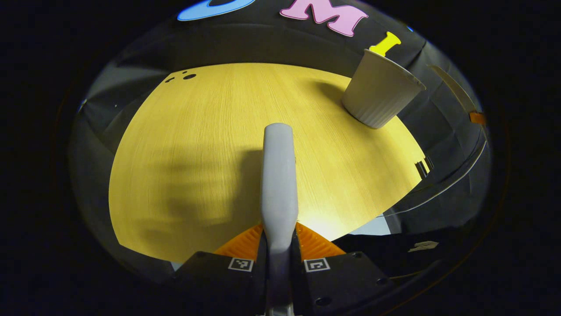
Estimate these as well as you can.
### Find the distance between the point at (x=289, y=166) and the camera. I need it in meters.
0.127 m.

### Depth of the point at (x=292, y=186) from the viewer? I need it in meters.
0.119 m.

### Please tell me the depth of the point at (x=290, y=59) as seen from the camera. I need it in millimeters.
488 mm.

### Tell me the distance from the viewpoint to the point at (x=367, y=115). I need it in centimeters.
33.1 cm.

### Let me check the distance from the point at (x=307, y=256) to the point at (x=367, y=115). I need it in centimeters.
41.3 cm.

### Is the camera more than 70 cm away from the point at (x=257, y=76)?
No.

